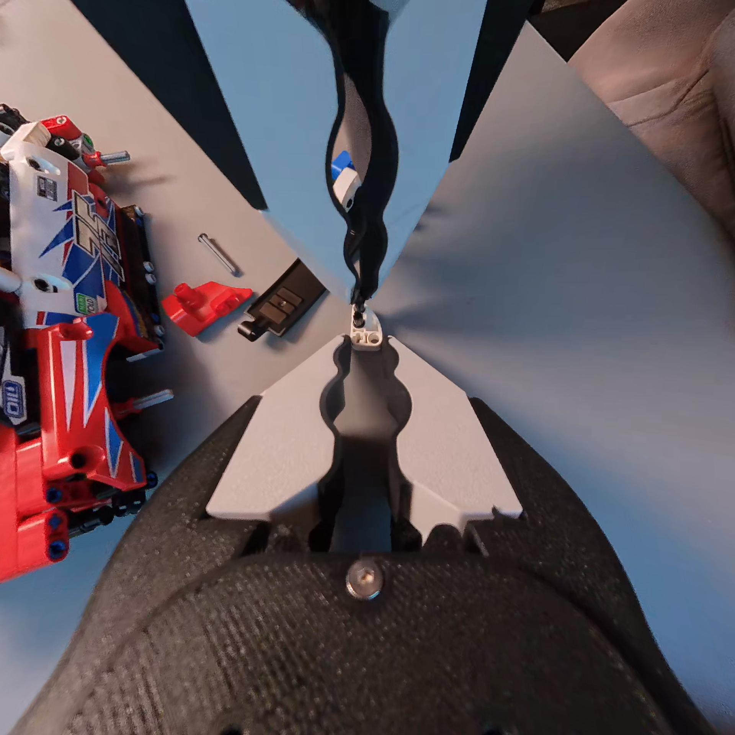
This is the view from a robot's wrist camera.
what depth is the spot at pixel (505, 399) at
148 mm.
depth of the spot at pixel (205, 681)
40 mm.
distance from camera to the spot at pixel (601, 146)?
191 mm.
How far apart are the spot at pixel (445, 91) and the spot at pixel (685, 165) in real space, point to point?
198 mm.
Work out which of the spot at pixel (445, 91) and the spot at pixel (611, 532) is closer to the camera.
The spot at pixel (445, 91).
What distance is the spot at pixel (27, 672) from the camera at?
120 mm.
